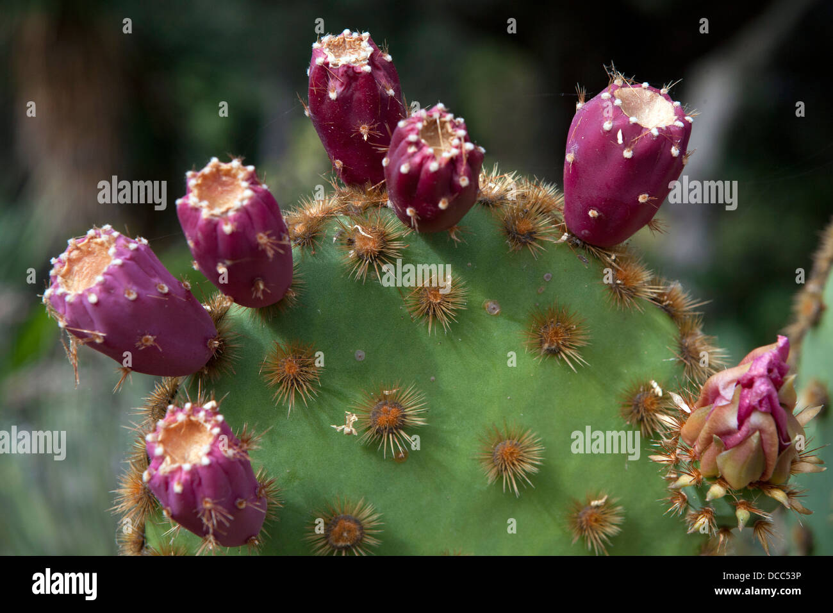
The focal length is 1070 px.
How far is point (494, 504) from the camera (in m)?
0.412
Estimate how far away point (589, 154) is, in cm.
40.9
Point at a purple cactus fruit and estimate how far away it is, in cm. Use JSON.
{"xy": [128, 305], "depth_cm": 38.0}
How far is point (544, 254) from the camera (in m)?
0.433
